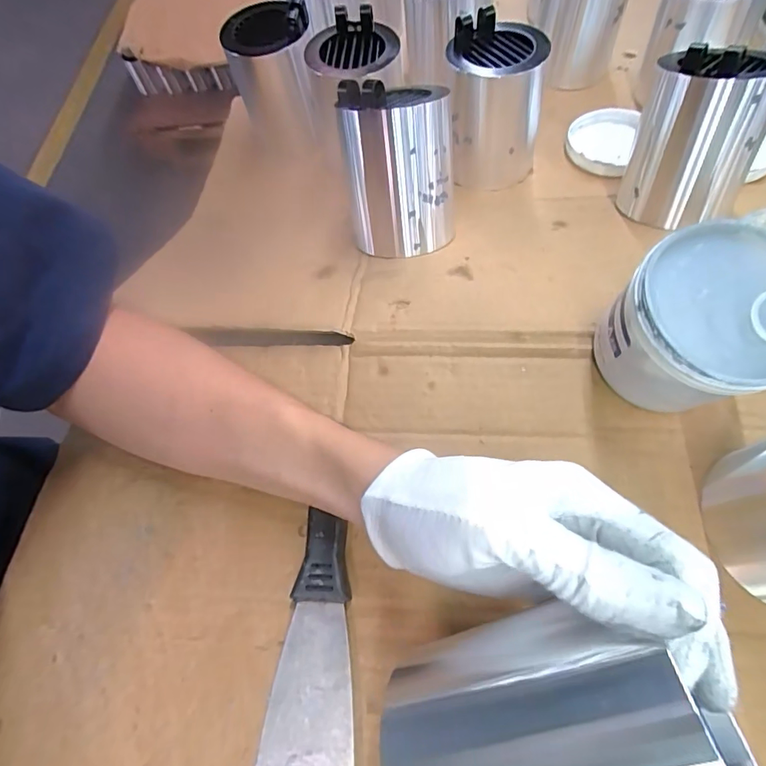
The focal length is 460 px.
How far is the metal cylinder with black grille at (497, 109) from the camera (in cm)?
42.1
